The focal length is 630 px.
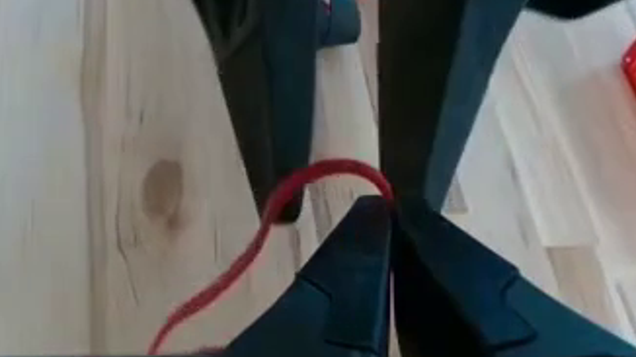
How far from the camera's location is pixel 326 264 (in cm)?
7.8

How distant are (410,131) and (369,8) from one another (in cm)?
24.3

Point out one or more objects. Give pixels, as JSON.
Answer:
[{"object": "thin red rubber band", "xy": [322, 166]}]

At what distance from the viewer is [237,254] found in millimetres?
262

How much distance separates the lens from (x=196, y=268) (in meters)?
0.253

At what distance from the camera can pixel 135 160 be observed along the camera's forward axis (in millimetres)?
261

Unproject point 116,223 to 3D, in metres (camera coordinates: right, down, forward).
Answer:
(-0.077, 0.017, 0.247)

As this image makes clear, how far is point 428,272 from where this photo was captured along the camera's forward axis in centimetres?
7.7

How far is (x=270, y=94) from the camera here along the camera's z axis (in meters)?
0.114

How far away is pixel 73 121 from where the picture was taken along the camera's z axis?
25.7cm

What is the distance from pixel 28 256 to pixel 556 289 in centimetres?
24.6

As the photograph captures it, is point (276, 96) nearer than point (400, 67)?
Yes

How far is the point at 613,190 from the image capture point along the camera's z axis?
15.04 inches

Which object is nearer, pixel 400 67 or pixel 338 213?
pixel 400 67

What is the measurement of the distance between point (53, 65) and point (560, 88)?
30.6cm

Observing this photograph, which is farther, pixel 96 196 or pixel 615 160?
pixel 615 160

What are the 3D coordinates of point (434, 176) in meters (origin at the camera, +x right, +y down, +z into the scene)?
(0.024, -0.001, 0.128)

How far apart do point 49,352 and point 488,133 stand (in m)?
0.247
